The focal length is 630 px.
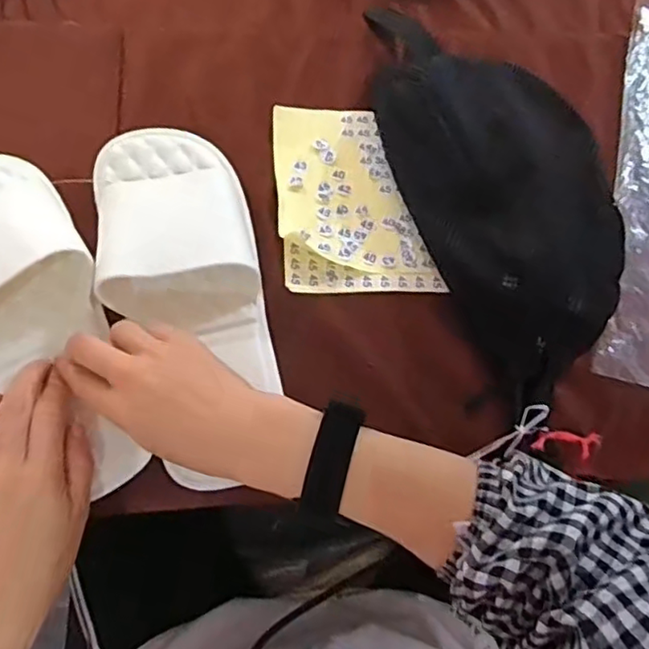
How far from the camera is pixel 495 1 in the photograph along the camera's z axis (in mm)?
610

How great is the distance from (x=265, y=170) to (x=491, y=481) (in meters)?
0.32

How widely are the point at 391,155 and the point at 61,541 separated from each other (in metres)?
0.38

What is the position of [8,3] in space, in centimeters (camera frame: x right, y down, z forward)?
(-28.0, -28.5, 55.6)

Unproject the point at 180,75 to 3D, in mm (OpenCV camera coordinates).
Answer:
(-126, -219, 550)

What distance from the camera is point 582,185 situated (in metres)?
0.46

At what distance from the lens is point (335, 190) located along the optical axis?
52.1 cm

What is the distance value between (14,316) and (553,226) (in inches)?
15.58

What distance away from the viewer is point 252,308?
465 millimetres

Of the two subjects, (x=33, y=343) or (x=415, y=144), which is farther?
(x=415, y=144)

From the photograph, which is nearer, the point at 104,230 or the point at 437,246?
the point at 104,230

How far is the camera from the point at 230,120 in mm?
539

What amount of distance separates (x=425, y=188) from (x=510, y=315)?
12.3cm

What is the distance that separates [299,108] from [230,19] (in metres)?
0.12

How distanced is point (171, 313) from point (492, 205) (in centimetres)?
25.7

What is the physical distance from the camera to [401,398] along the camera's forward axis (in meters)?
0.47

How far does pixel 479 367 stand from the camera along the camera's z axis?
1.547 feet

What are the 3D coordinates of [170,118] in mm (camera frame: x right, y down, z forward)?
(-131, -176, 534)

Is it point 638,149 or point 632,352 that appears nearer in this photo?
point 632,352

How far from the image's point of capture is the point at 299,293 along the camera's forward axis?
18.90 inches

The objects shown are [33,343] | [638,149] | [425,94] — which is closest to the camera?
[33,343]

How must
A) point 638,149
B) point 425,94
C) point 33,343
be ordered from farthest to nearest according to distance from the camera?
point 638,149 → point 425,94 → point 33,343

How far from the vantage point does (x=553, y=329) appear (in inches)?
17.78
